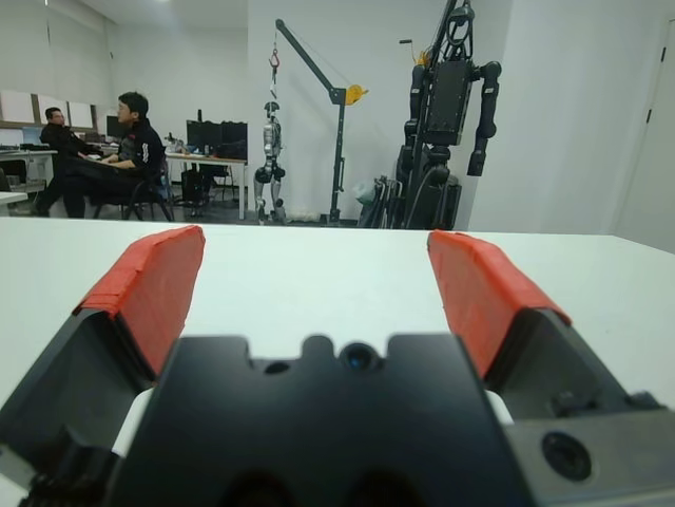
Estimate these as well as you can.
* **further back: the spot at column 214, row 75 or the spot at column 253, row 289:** The spot at column 214, row 75
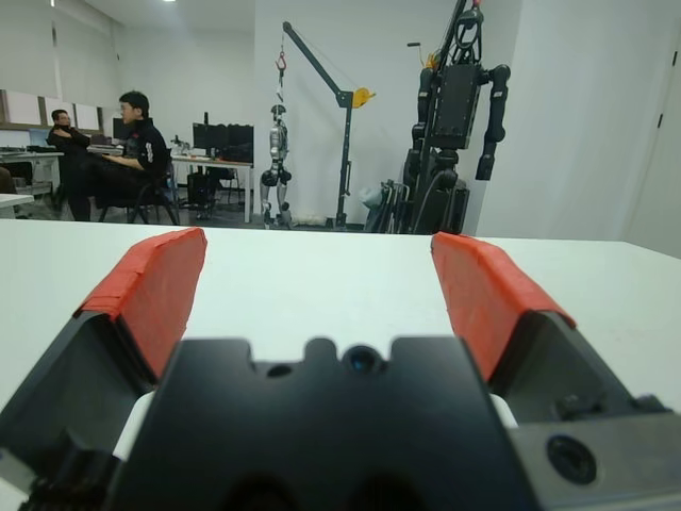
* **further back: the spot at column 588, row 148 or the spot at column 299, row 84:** The spot at column 299, row 84
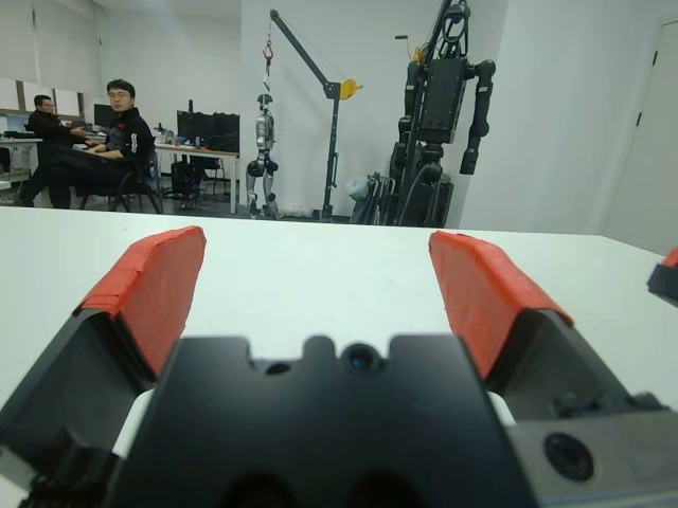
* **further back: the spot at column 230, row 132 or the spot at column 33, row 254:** The spot at column 230, row 132
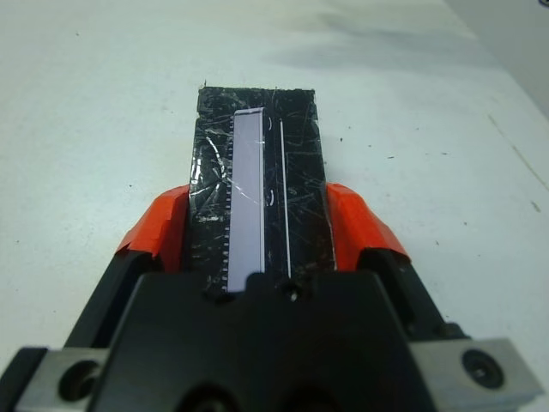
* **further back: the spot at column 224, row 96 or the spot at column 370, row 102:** The spot at column 370, row 102
